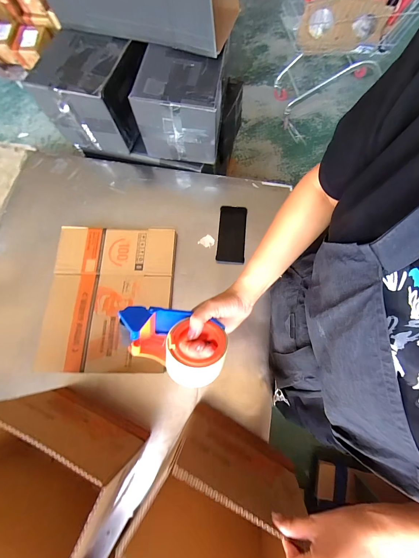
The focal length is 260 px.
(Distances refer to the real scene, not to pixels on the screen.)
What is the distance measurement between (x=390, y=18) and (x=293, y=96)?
788mm

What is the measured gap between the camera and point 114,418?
61.0 cm

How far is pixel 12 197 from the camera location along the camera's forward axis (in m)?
0.816

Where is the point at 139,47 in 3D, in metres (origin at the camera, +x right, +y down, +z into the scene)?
(-0.180, -0.614, 0.685)

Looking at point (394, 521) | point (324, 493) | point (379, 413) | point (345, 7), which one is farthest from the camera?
point (345, 7)

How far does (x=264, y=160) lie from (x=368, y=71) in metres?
1.274

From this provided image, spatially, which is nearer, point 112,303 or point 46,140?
point 112,303

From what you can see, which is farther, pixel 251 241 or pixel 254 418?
pixel 251 241

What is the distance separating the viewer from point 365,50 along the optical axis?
1.402 m

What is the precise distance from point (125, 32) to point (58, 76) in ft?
0.674

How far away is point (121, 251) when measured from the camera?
0.717 meters

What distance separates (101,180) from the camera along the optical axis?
80.6 centimetres

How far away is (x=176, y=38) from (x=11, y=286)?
2.450 feet

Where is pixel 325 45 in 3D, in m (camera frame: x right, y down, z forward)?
(0.680, -1.371, 1.402)

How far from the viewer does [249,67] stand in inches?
88.55

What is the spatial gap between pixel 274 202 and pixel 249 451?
1.949 ft

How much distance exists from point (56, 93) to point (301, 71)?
7.588ft

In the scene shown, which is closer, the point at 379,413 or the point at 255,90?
the point at 379,413

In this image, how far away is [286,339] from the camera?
44.2 cm

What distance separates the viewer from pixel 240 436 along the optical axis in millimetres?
560

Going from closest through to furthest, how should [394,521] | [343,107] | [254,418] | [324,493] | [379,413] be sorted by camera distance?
[379,413], [394,521], [254,418], [324,493], [343,107]

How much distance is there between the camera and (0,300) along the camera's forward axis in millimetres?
735

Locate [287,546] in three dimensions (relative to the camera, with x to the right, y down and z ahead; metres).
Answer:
(0.102, 0.336, 0.346)
